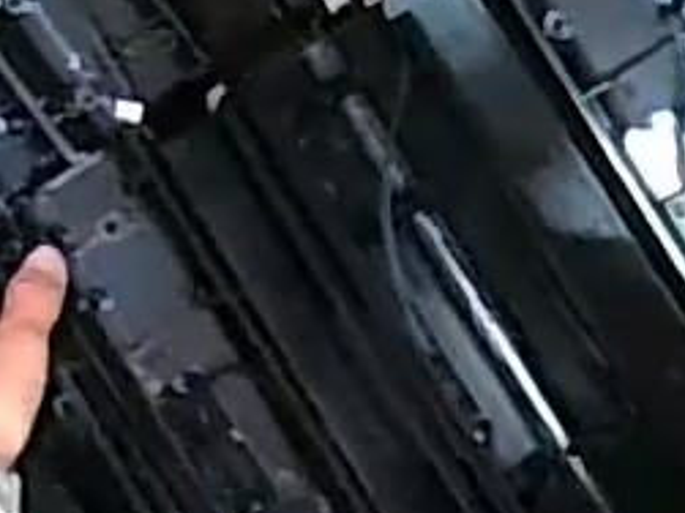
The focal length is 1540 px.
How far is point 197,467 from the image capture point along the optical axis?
609mm

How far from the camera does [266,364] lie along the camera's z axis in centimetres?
58.6

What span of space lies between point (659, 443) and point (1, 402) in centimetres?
23.6

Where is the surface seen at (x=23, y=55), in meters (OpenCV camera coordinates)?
(-0.131, -0.082, 0.622)

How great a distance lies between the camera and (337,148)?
1.897 feet

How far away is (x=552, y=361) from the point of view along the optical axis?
1.917 ft

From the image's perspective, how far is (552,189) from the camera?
1.799 feet

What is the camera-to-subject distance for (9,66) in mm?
609

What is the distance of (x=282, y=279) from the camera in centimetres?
57.2

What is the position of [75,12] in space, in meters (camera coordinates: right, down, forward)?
(-0.111, -0.102, 0.631)

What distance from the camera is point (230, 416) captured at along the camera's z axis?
618mm

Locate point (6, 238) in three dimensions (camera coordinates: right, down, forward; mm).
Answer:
(-131, -7, 597)

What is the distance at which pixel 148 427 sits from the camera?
603 mm
